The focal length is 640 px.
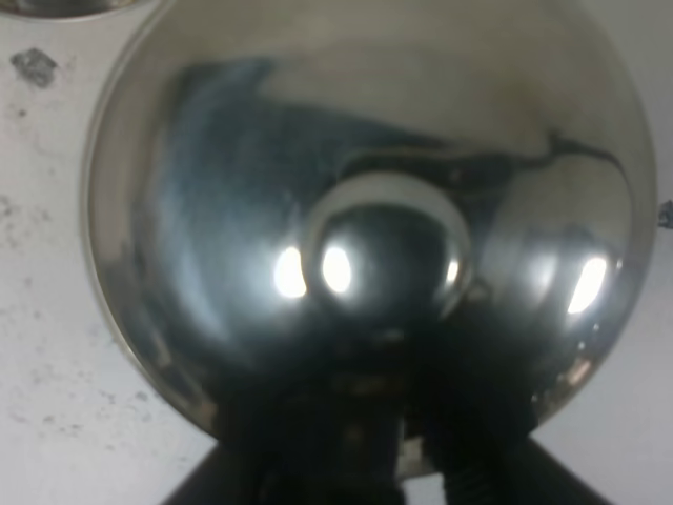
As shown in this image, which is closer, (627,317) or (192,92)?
(192,92)

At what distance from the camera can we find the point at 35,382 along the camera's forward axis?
0.578 ft

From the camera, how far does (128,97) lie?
0.536 ft

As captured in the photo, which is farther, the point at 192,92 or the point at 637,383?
the point at 637,383

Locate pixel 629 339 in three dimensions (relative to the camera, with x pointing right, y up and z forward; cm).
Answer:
(8.2, -2.4, 18.2)

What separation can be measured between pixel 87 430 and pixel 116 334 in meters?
0.029

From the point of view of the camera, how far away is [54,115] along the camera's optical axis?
0.167m

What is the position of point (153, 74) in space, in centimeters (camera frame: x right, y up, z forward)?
(-4.7, 4.5, 16.2)

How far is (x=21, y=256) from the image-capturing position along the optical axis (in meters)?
0.172

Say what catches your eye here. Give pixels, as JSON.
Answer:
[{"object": "stainless steel teapot", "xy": [368, 226]}]

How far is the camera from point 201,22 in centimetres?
16.1

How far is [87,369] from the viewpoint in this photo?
17.6cm

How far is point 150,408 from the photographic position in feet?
0.585

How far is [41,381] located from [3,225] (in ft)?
0.142

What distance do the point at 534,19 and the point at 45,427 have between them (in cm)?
17.0

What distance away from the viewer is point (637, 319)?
18.1 cm

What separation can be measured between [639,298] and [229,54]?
0.129 meters
